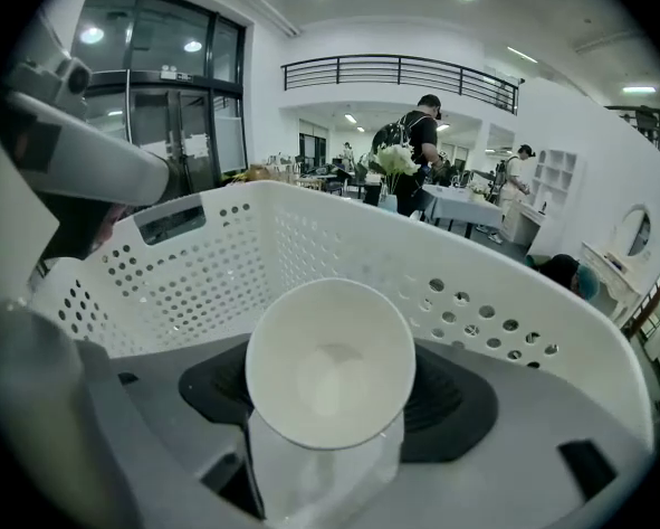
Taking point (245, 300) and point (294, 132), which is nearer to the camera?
point (245, 300)

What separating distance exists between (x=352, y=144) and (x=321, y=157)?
48.18 inches

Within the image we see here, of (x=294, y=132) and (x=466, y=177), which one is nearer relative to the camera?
(x=466, y=177)

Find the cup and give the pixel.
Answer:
(331, 362)

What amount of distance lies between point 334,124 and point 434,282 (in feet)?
21.696

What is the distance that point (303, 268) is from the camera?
0.199 metres

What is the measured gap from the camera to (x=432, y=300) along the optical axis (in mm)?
94

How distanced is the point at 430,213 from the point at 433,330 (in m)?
1.361

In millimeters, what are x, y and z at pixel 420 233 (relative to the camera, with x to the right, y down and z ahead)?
(51, -17, 87)

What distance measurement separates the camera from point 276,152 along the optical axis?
13.399 feet

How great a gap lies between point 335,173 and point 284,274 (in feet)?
8.211

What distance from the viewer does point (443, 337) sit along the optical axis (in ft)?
0.311

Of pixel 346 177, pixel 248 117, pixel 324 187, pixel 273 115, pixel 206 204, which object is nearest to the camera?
pixel 206 204

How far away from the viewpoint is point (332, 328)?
0.088m

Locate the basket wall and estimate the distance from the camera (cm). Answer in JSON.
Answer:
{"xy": [256, 252], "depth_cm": 23.4}

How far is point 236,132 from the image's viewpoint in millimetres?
3061

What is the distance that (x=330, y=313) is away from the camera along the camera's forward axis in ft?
0.286

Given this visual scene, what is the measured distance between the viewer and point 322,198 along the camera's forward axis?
0.446ft

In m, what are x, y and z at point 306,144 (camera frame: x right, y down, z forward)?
(-0.811, -3.986, 4.866)
